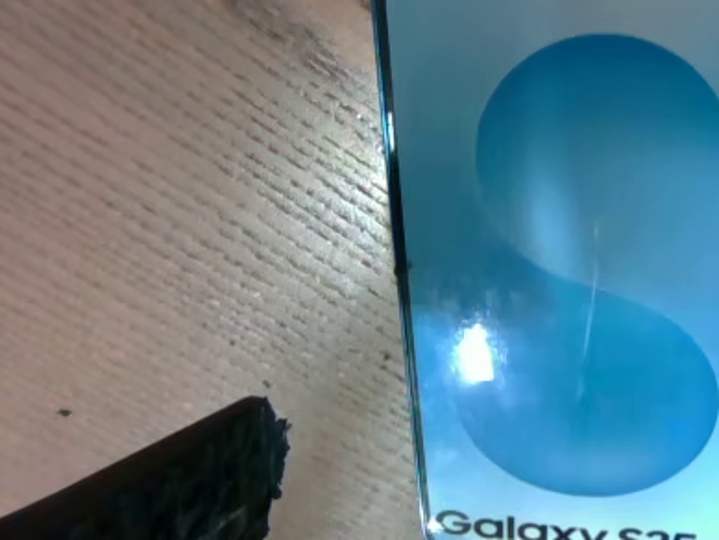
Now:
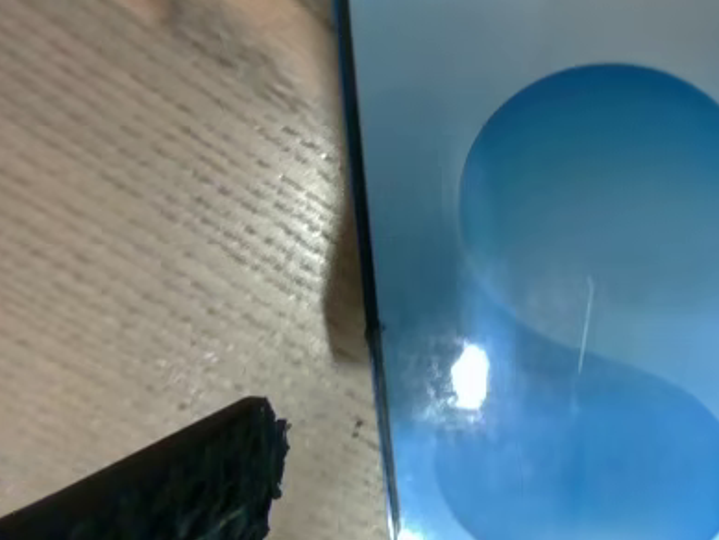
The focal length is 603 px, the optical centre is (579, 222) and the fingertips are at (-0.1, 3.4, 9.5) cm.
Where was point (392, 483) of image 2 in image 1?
[417, 414]
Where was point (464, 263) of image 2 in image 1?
[479, 207]
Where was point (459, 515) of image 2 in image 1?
[478, 442]
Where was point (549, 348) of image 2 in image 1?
[558, 284]
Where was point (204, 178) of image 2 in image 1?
[256, 137]
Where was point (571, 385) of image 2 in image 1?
[576, 319]
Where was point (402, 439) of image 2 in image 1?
[425, 373]
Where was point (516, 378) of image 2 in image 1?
[528, 313]
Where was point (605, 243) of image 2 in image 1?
[597, 189]
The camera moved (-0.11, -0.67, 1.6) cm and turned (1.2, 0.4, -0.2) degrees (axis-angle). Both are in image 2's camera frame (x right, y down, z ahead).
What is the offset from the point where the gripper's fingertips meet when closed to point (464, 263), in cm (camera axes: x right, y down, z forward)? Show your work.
In image 1: (479, 207)
Lens distortion: small
Corrected for the turn = (479, 207) rotated by (-1.2, -0.4, 0.2) degrees = (475, 219)
Parallax in y = 219 - 263 = -44 px
Pixels from centre = 219 - 222 = -3 px
Depth = (focal length * move down - pixels from centre * move ahead) / parallax = (603 * (-0.67) - (-3) * 1.6) / (-44) = (-404.01 - (-4.8)) / (-44) = -399.21 / (-44) = 9.1 cm
Right of the camera = (x - centre x) * depth / focal length = (464 - 579) * 9.1 / 603 = -1.7 cm
Down from the camera = (y - centre y) * depth / focal length = (263 - 222) * 9.1 / 603 = 0.6 cm
Offset = (right, down, depth) - fingertips = (-1.7, 0.6, 9.1) - (-0.1, 3.4, 9.5) = (-1.6, -2.8, -0.4) cm
Would the fingertips close on that exact spot? no
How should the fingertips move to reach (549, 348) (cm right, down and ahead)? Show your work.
In image 1: (558, 284)
Lens distortion: small
Corrected for the turn = (558, 284) rotated by (-1.2, -0.4, 0.2) degrees = (553, 297)
Parallax in y = 297 - 348 = -51 px
Pixels from centre = 297 - 222 = 75 px
Depth = (focal length * move down - pixels from centre * move ahead) / parallax = (603 * (-0.67) - 75 * 1.6) / (-51) = (-404.01 - 120) / (-51) = -524.01 / (-51) = 10.3 cm
Right of the camera = (x - centre x) * depth / focal length = (549 - 579) * 10.3 / 603 = -0.5 cm
Down from the camera = (y - centre y) * depth / focal length = (348 - 222) * 10.3 / 603 = 2.2 cm
Offset = (right, down, depth) - fingertips = (-0.5, 2.2, 10.3) - (-0.1, 3.4, 9.5) = (-0.4, -1.2, 0.8) cm
Would the fingertips close on that exact spot? maybe
